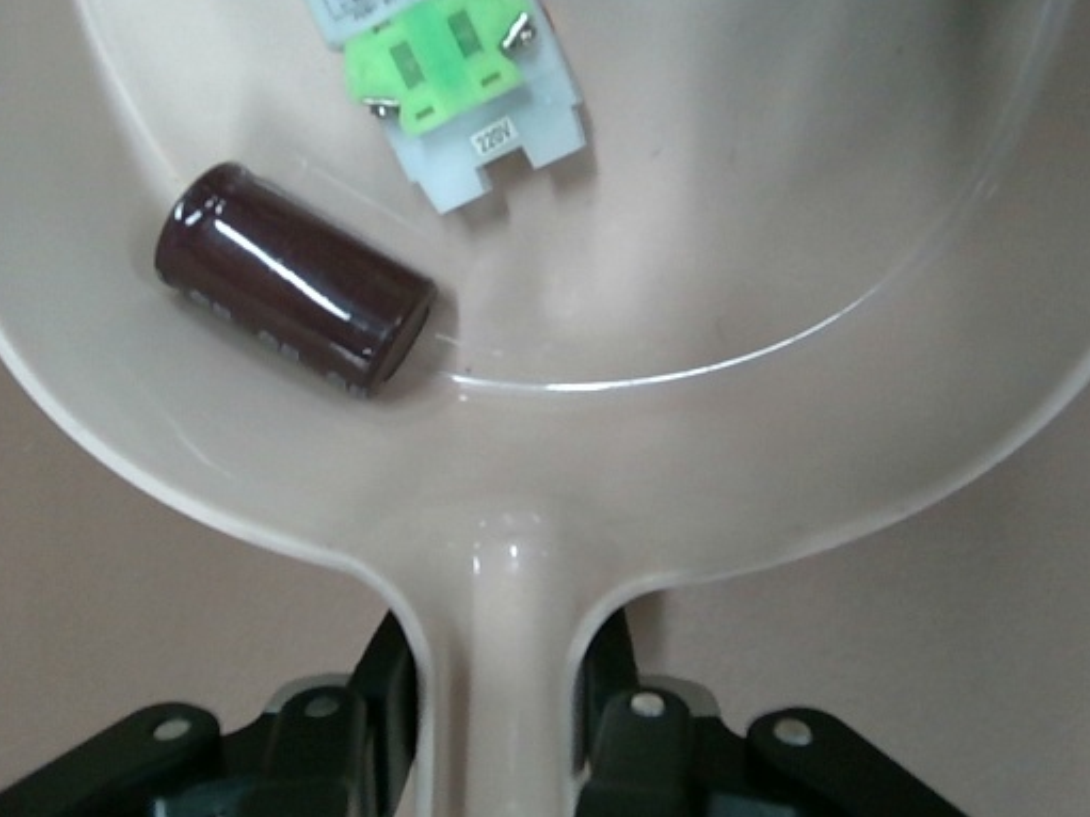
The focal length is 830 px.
On the image's horizontal axis, does the pan near (788, 225) fall left or right of the block near (295, 308)?
right
In the photo, is the pan near (788, 225) right or left of the component?
right
Estimate the width of the block near (295, 308): is it below 5 cm? Reply YES or NO.
YES.
